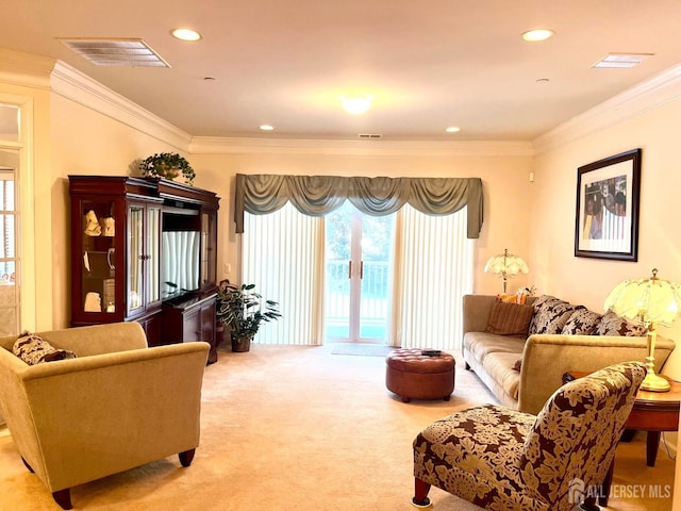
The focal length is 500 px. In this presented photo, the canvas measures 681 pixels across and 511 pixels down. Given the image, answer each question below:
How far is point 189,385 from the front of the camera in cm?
297

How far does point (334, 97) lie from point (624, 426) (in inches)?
125

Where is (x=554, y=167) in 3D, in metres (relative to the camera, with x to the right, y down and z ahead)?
(2.37, -0.97, 5.54)

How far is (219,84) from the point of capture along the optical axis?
155 inches

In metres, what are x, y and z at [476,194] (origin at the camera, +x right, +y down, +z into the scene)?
(1.67, -0.75, 6.16)

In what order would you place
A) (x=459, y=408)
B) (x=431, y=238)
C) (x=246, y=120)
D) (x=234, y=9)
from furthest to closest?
(x=431, y=238), (x=246, y=120), (x=459, y=408), (x=234, y=9)

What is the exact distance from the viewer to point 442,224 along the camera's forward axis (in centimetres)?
634

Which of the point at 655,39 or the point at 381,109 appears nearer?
the point at 655,39

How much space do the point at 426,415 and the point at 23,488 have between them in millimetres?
2768

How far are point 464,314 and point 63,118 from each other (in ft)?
13.7

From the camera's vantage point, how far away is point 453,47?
3057 mm

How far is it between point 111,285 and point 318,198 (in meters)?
2.89

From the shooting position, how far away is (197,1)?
249 centimetres

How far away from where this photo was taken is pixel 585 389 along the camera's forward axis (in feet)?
6.95

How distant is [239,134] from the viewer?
6.06 meters

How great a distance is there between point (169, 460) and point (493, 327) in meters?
3.45

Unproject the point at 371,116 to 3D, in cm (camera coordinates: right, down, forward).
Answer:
(31, -138, 496)

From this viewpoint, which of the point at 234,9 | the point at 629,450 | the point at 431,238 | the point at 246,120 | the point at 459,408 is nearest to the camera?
the point at 234,9

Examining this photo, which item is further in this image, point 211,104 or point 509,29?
point 211,104

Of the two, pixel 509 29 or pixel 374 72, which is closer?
pixel 509 29

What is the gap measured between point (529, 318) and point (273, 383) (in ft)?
8.65

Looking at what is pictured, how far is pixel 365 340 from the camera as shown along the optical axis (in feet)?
21.6

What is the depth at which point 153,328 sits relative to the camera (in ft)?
14.9
